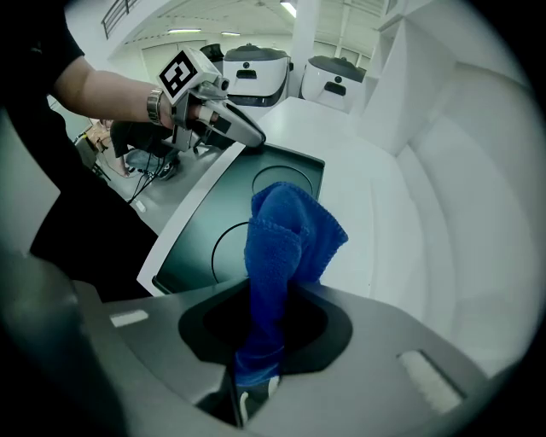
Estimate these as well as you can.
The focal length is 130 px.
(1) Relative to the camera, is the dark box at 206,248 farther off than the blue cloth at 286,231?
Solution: Yes
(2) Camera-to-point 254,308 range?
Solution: Approximately 7.9 centimetres
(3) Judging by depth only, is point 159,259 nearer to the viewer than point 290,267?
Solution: No
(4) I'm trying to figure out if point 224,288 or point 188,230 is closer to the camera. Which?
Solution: Point 224,288
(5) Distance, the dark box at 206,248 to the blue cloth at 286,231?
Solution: Approximately 9.3 centimetres
